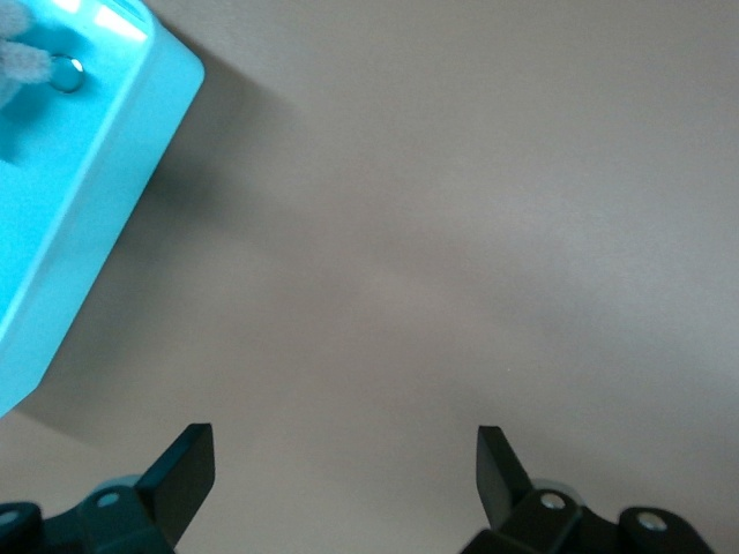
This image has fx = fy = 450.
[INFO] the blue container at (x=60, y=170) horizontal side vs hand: left
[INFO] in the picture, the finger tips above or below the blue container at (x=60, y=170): below
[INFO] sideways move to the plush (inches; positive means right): -7.9
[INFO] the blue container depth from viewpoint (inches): 12.5
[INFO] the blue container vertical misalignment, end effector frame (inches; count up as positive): 5.1
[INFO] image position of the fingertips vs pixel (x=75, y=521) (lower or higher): higher
